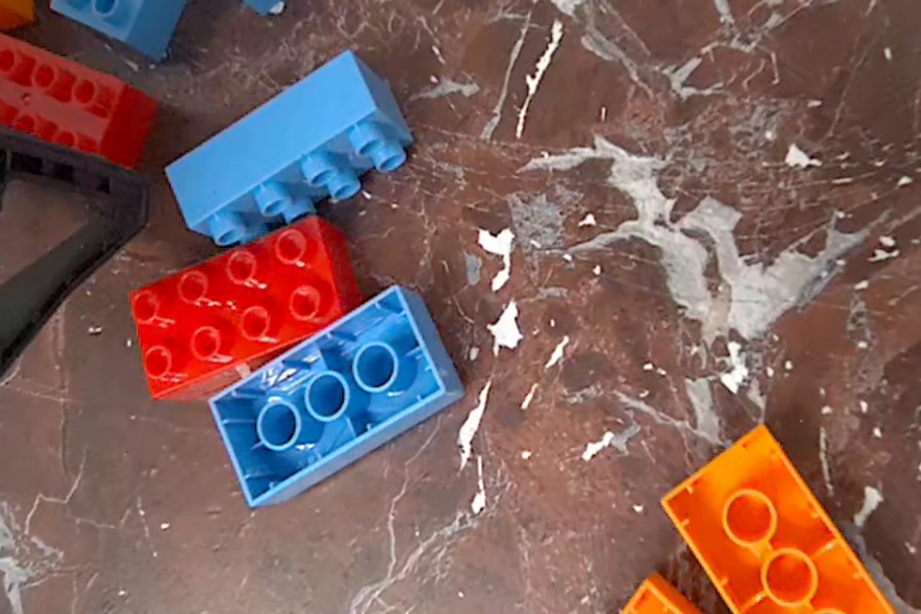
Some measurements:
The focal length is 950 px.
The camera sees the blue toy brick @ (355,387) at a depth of 27 cm.
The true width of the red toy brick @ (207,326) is 3 cm.
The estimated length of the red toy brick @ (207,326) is 7 cm.
